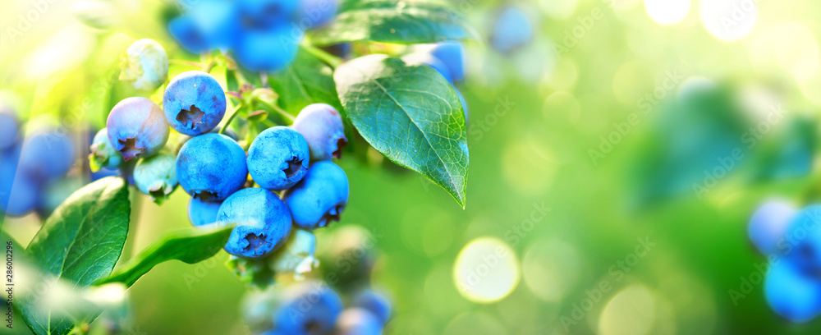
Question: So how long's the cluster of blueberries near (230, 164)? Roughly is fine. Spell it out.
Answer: fifty-five millimetres

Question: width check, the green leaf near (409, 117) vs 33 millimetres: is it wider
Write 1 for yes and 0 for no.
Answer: 0

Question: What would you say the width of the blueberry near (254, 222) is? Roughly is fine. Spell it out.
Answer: sixteen millimetres

